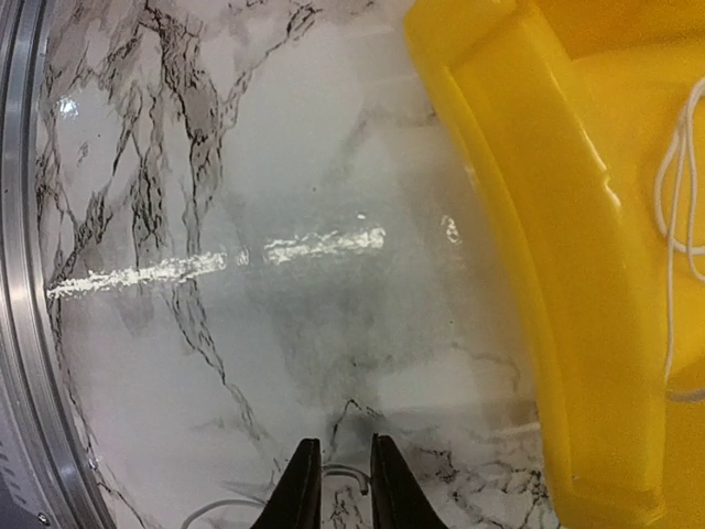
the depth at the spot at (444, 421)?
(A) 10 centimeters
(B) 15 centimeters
(A) 10 centimeters
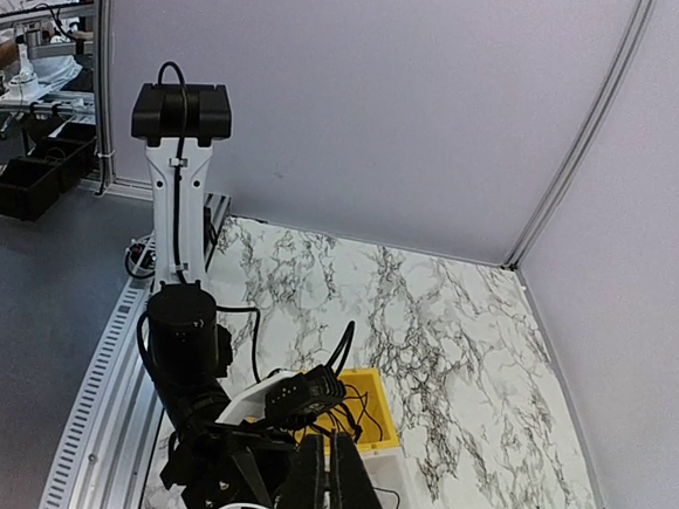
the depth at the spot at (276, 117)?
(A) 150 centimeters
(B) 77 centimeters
(B) 77 centimeters
